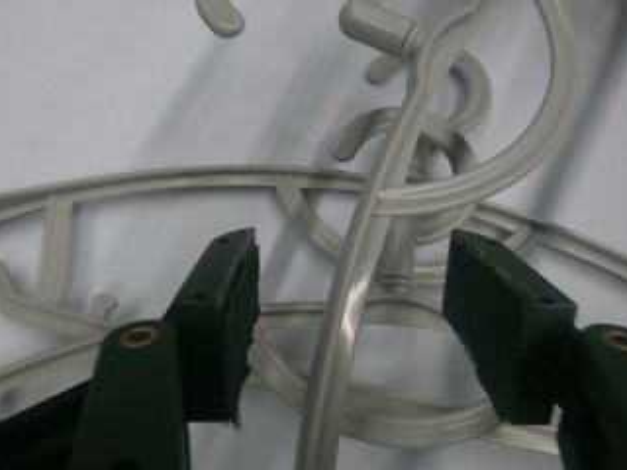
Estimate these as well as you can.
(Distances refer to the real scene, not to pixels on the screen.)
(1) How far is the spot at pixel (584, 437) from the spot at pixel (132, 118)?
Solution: 226 millimetres
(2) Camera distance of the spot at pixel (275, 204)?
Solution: 202 millimetres
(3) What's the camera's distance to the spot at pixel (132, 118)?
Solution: 220 millimetres
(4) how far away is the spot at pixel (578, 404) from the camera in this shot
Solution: 65 millimetres
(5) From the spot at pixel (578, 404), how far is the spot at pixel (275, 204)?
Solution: 155 millimetres
